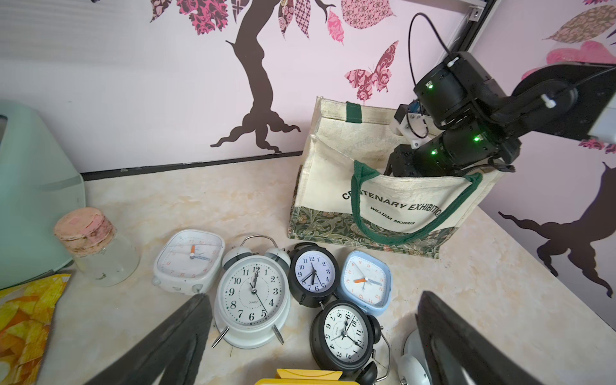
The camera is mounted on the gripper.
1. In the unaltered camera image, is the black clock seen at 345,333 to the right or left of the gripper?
Right
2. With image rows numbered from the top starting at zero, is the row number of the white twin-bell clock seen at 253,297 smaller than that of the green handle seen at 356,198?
No
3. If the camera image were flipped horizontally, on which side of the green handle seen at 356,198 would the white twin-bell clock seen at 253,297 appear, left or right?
Right
